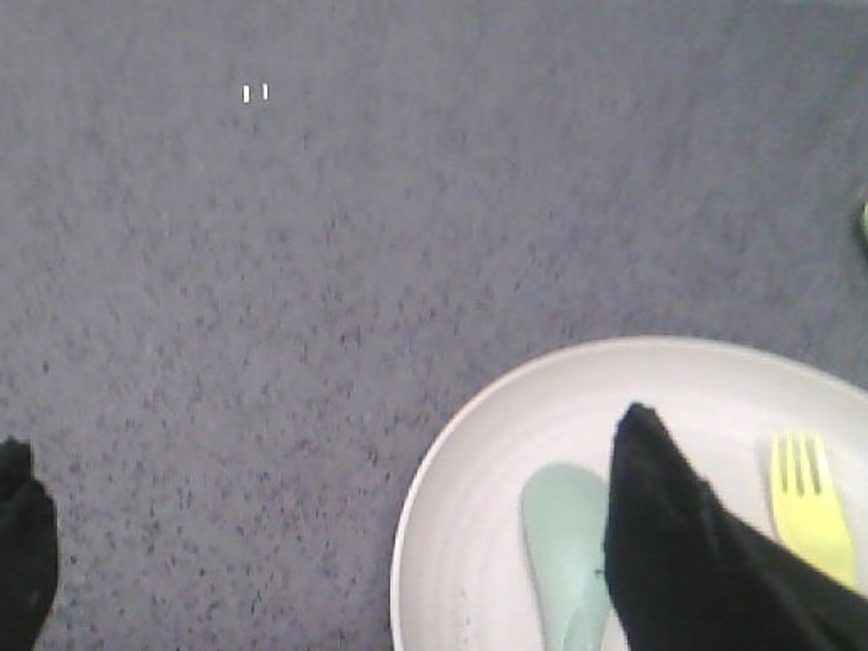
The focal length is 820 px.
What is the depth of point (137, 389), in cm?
35.2
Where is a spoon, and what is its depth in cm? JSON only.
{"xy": [564, 535], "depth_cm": 29.8}
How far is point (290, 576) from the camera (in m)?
0.302
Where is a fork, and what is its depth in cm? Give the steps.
Pixel: (806, 503)
Edge pixels: (774, 523), (841, 504)
Size in the image = sqrt((841 - 774)^2 + (523 - 504)^2) = 70 px
True size ≈ 2.6 cm
Depth = focal length * true size / size in the image = 820 * 2.6 / 70 = 30.5 cm
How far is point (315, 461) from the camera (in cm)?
33.2
